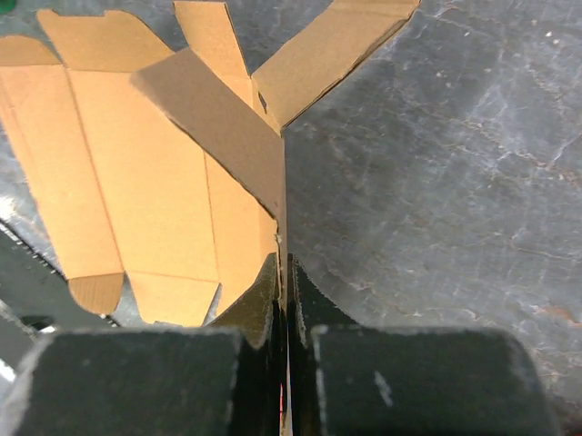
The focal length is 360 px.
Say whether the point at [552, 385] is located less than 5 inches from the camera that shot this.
no
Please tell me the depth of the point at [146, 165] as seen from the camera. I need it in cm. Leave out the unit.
25.9
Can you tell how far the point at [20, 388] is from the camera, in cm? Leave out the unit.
3.1
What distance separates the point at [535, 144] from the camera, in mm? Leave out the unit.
263
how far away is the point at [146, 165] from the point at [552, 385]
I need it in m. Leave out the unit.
0.369
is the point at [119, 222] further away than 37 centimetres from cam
no
